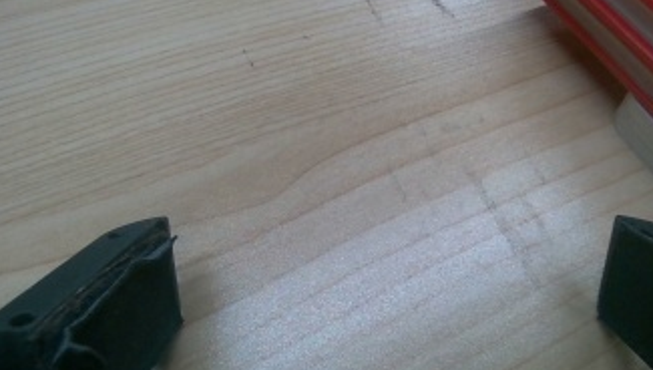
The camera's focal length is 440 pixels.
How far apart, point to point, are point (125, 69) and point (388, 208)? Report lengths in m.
0.089 meters.
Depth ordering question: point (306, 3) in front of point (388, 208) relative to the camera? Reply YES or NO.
NO.
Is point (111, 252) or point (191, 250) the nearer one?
Point (111, 252).
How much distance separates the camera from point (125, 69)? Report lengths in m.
0.133 meters.
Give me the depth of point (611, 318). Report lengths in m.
0.087 meters.
